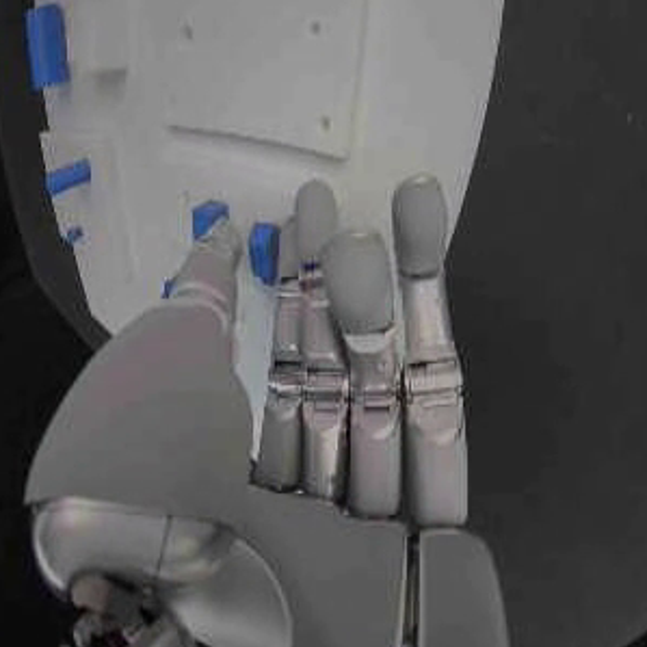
**Question:** Work out how far pixel (109, 61) is from pixel (468, 50). Measure in cm.
**Answer:** Approx. 20.0 cm.

**Question:** does pixel (468, 50) sit closer to the lens than pixel (109, 61) does
**Answer:** Yes.

**Question:** Could you check if pixel (141, 113) is closer to the camera than 40 cm?
**Answer:** Yes.

**Question:** Distance, pixel (141, 113) to pixel (368, 219)? Measure in cm.
**Answer:** Approx. 15.8 cm.

**Question:** Please report the distance between the lens and pixel (440, 152). Measure in cm.
**Answer:** Approx. 10.4 cm.

**Question:** Not the pixel distance, the real one: how far is pixel (440, 152) from pixel (384, 68)? Measure in cm.
**Answer:** Approx. 3.3 cm.

